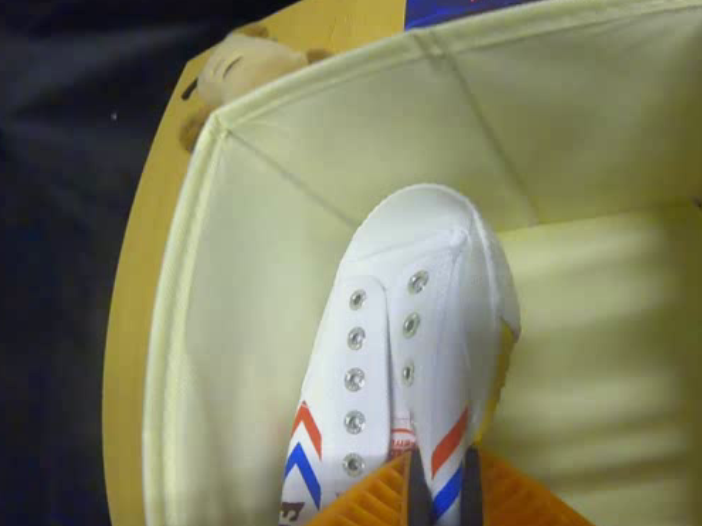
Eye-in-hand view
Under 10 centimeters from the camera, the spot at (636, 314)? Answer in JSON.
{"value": false}
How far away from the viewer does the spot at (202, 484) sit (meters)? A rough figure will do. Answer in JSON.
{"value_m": 0.13}
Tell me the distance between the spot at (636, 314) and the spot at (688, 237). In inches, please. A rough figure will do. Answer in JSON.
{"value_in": 2}
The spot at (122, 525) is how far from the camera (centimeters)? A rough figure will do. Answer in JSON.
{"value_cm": 39}
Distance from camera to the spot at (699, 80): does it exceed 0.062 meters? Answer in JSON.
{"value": true}
